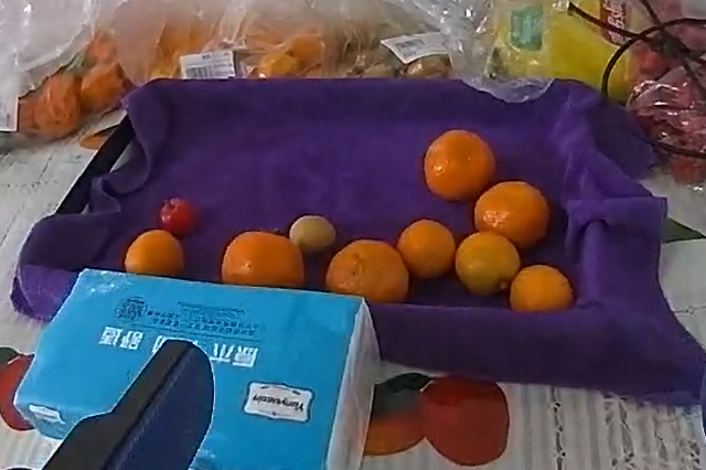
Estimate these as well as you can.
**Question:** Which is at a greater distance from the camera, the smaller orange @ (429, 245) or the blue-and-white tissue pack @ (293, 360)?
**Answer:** The smaller orange is the farther one.

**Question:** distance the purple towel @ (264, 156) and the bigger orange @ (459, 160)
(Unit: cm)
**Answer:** 15.1 centimeters

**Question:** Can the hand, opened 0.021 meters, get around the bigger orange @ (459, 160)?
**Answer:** No

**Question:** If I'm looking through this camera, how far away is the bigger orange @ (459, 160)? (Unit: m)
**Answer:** Maybe 0.405 meters.

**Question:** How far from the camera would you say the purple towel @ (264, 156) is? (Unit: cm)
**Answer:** It's 46.8 centimeters away.

